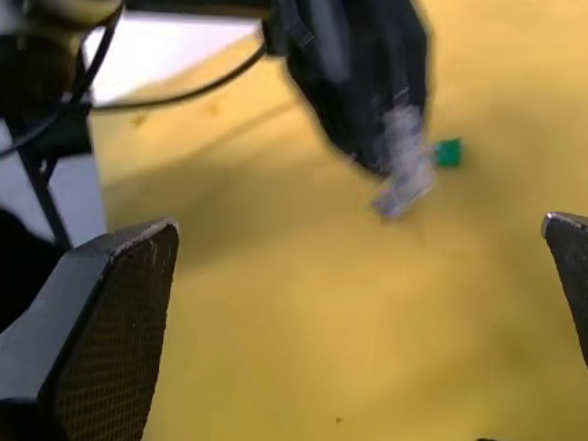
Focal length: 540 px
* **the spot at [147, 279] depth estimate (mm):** 87
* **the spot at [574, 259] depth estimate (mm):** 93
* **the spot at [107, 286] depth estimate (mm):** 71
